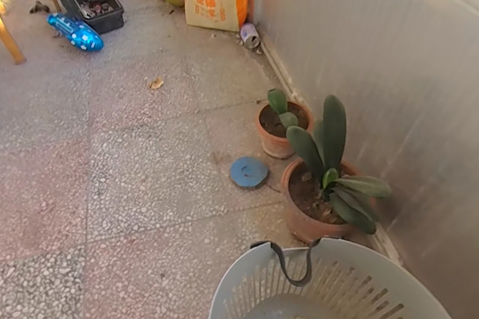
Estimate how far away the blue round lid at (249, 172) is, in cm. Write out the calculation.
Edges: (229, 172), (268, 172)
Actual span ≈ 11.5 cm
Apparent span = 268 - 229 = 39 px
Focal length ≈ 320 px
Distance from the camera = focal length × actual span / apparent span = 320 × 11.5 / 39 = 94.4 cm
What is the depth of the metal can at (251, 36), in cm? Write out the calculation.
Edges: (244, 24), (256, 48)
Actual span ≈ 11.2 cm
Apparent span = √((256 - 244)² + (48 - 24)²) = 27 px
Distance from the camera = focal length × actual span / apparent span = 320 × 11.2 / 27 = 132.7 cm
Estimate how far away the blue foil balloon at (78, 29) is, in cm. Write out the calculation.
Edges: (55, 13), (98, 51)
Actual span ≈ 27.8 cm
Apparent span = √((98 - 55)² + (51 - 13)²) = 57 px
Distance from the camera = focal length × actual span / apparent span = 320 × 27.8 / 57 = 156.1 cm
